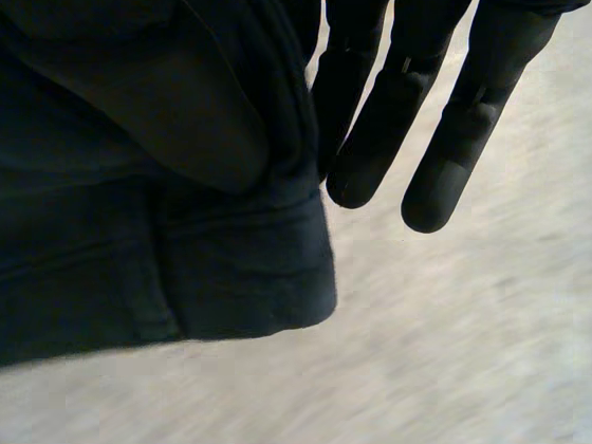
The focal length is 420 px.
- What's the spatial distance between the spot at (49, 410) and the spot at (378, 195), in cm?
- 48.7 centimetres
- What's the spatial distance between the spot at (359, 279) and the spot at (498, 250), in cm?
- 24.9 centimetres
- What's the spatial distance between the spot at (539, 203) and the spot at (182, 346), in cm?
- 61.4 centimetres
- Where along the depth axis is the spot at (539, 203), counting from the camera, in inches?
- 27.7 inches
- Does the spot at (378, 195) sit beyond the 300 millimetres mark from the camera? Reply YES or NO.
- YES
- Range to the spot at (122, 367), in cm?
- 47.7 centimetres
